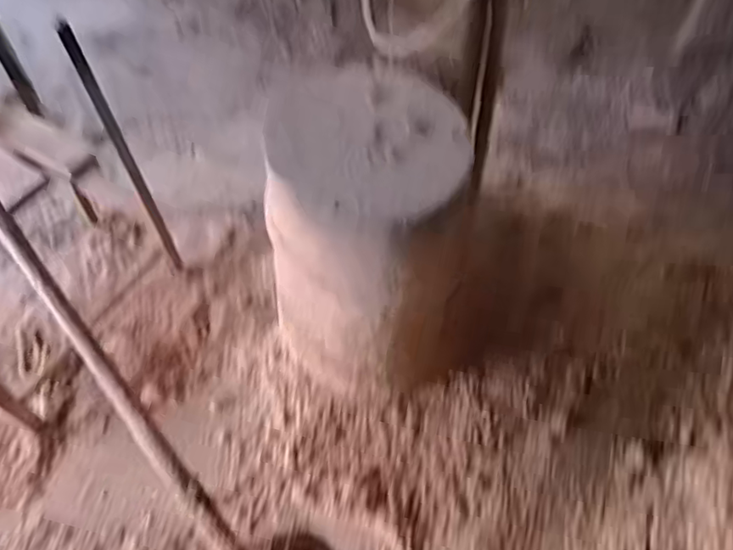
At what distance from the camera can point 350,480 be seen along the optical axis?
128.0 centimetres

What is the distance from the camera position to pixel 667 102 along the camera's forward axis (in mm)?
1954

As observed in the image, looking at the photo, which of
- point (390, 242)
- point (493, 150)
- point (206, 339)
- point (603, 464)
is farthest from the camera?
point (493, 150)

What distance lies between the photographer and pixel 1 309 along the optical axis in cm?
164.5

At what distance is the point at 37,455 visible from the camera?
135.8cm

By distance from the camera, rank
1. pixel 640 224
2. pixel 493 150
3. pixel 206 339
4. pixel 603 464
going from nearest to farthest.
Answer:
pixel 603 464 < pixel 206 339 < pixel 640 224 < pixel 493 150

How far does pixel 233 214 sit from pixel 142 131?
0.487m

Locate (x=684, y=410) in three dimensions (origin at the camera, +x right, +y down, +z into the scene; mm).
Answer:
(697, 297, 1347)

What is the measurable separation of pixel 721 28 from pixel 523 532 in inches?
68.19

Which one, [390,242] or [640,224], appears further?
[640,224]

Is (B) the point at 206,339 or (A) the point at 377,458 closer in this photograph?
(A) the point at 377,458

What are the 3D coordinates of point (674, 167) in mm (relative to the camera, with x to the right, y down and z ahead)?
(907, -317, 1810)

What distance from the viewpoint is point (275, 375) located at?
1.401 metres

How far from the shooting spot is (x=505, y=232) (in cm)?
150.4

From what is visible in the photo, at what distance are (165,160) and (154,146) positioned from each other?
6.5 cm

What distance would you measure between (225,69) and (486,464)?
154.1cm

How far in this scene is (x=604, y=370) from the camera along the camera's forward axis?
1.424 metres

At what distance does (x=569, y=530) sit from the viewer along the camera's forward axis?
1230 mm

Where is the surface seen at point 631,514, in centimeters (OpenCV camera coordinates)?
(53.5, 48.3, 123.8)

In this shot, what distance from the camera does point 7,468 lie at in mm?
1346

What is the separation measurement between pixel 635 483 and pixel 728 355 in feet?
1.307

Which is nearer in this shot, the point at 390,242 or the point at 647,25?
the point at 390,242

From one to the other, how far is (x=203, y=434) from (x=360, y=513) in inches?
15.80
